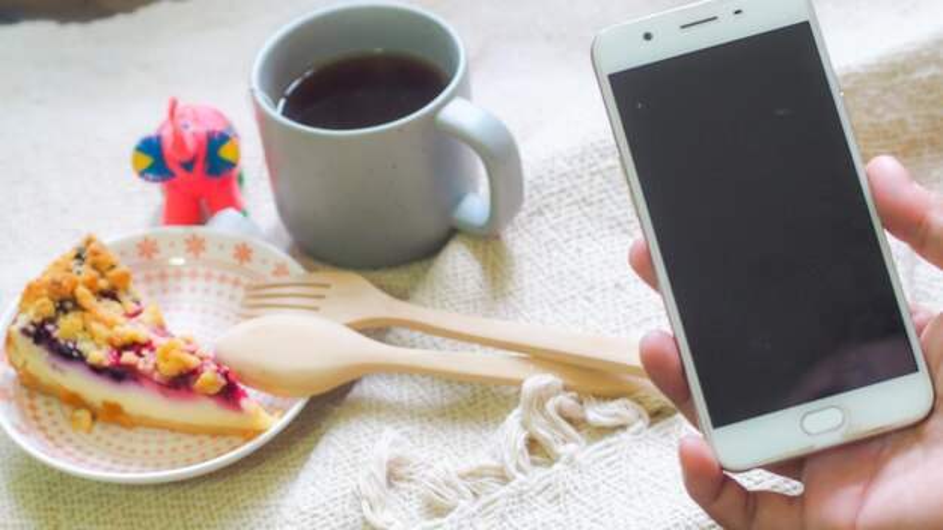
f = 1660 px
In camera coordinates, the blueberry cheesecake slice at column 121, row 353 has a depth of 24.3 inches.
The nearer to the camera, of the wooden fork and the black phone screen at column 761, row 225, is the black phone screen.
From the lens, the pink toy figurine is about 26.7 inches away.
